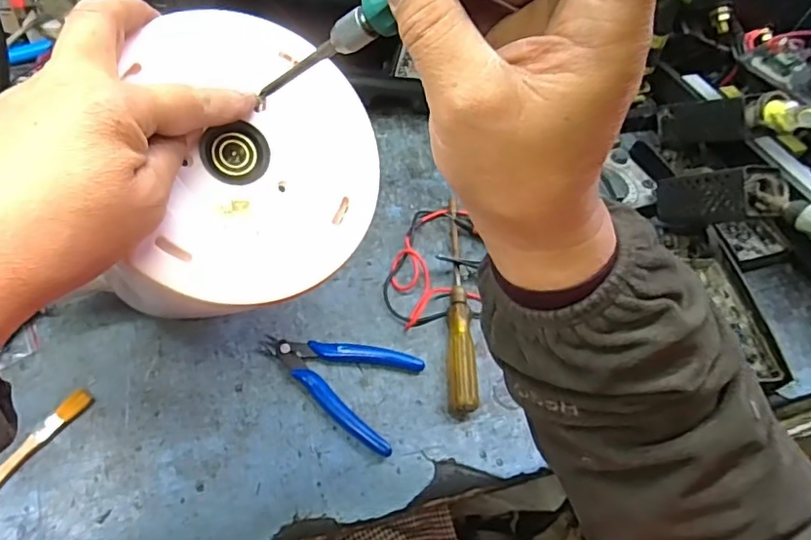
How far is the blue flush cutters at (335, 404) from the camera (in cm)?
44.7
